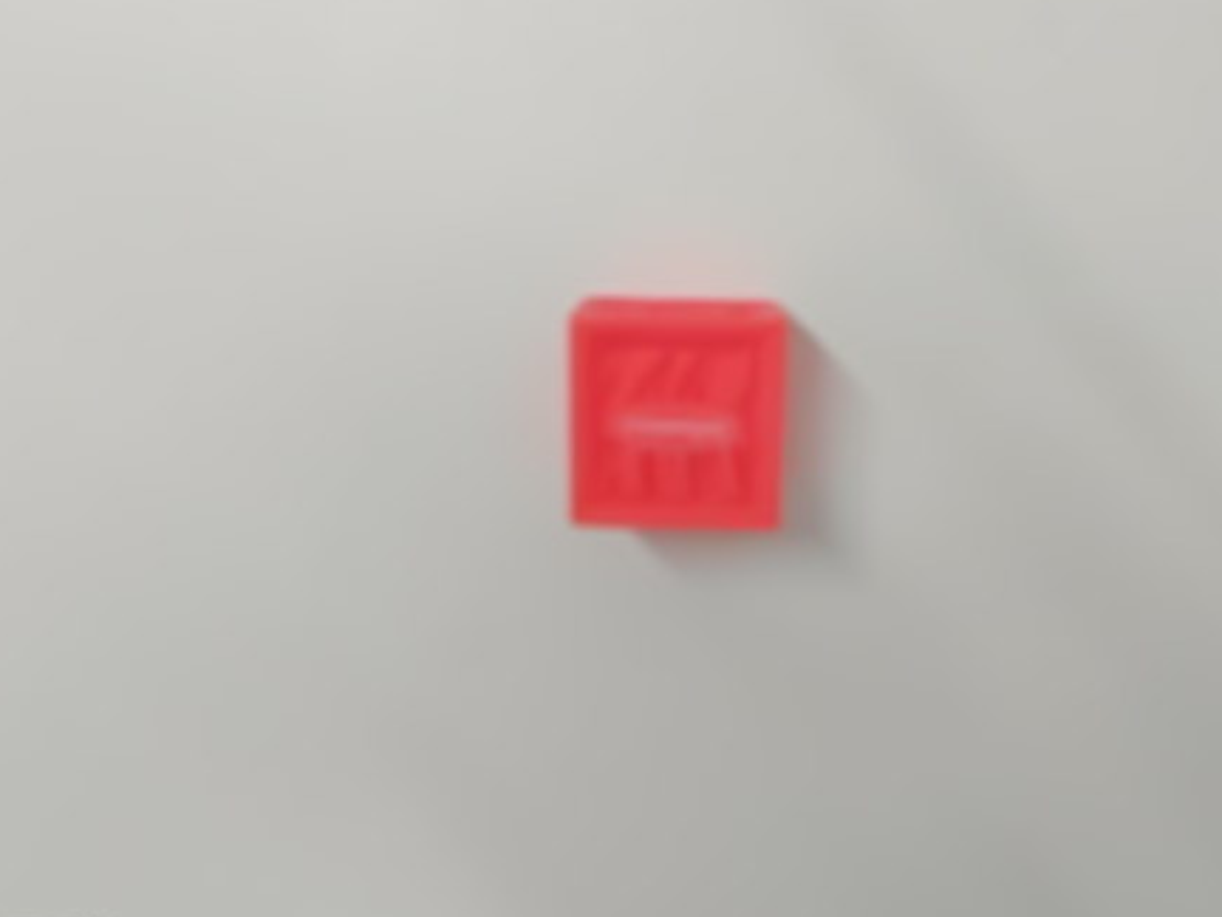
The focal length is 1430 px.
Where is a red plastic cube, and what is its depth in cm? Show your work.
Position in the image: (677, 377)
Edge pixels: (572, 414), (782, 414)
Apparent size = 782 - 572 = 210 px
Physical size ≈ 5.2 cm
Depth = focal length * physical size / apparent size = 1430 * 5.2 / 210 = 35.4 cm
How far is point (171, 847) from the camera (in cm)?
43.4
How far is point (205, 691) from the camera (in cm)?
42.1
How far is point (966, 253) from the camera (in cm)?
39.1
